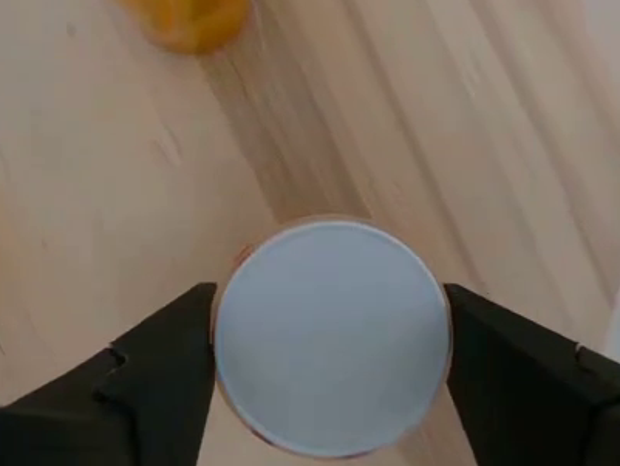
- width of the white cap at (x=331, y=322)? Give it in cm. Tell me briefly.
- 4.4 cm wide.
